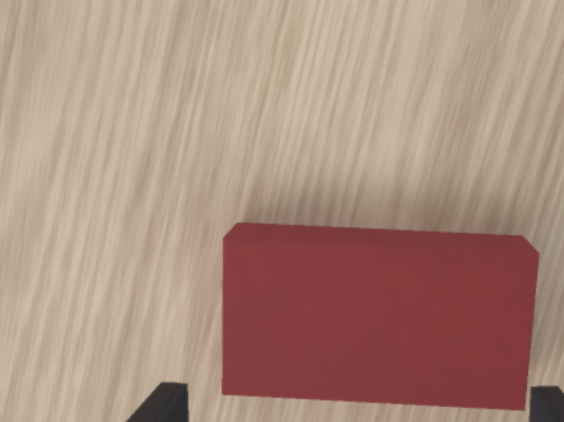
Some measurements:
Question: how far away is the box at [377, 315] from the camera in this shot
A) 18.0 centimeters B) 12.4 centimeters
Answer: A

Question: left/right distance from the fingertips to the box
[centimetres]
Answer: Right 0.6 centimeters.

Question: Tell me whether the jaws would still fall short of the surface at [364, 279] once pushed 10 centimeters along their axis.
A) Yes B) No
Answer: B

